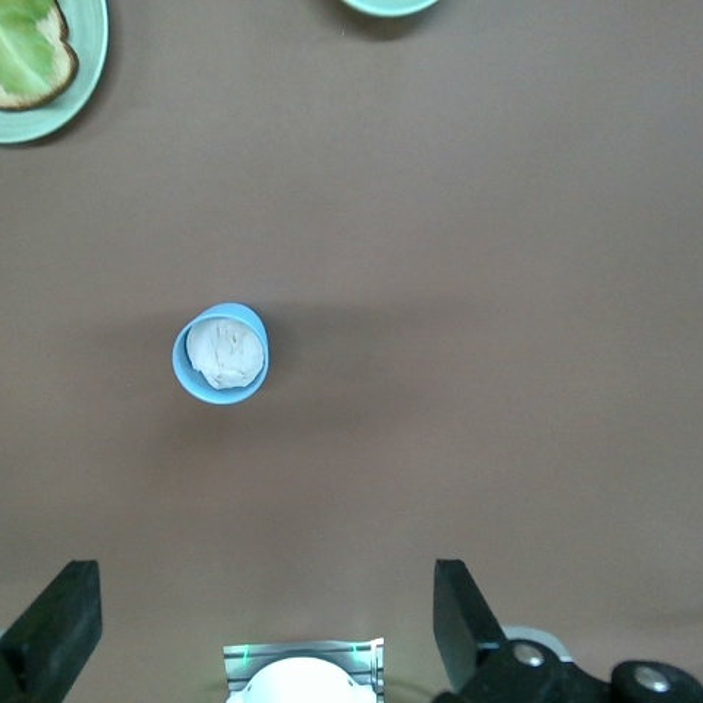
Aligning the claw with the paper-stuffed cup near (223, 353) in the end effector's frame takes 6.4 centimetres to the left and 3.5 centimetres up.
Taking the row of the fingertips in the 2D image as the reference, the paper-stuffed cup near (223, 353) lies above it.
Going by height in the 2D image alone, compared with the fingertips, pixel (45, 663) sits lower.
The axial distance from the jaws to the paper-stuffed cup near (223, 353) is 35.2 centimetres.
